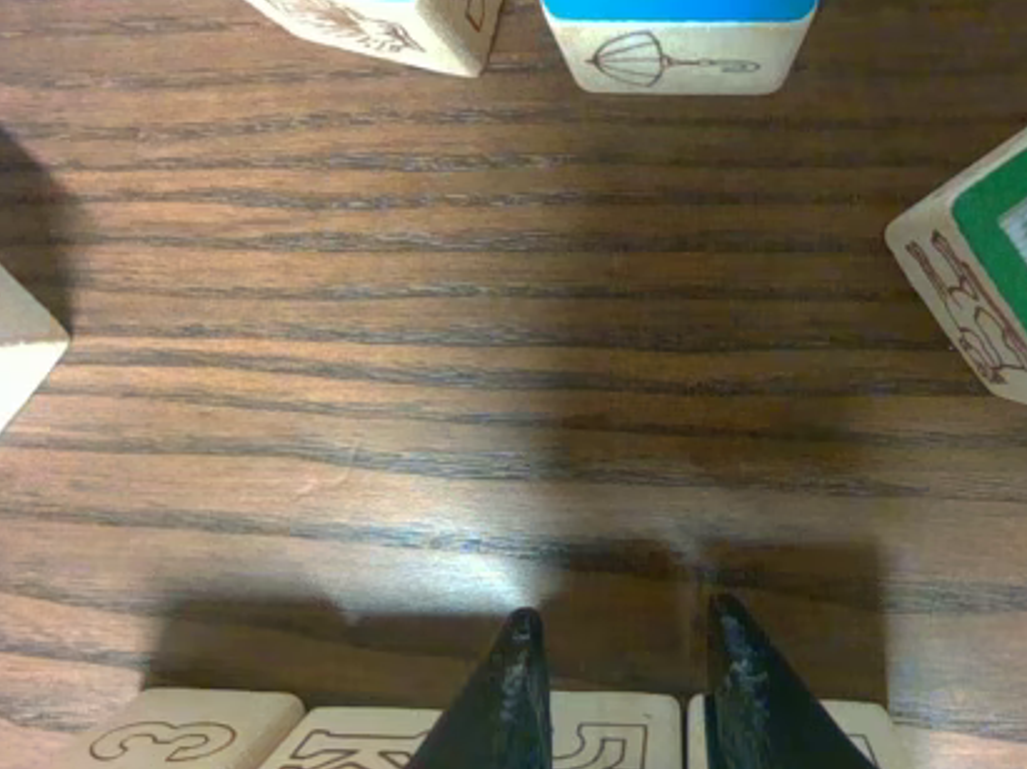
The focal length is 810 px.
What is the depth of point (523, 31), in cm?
11.9
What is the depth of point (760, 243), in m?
0.12
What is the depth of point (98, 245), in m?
0.13
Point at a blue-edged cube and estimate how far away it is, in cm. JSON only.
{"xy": [678, 8], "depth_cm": 8.7}
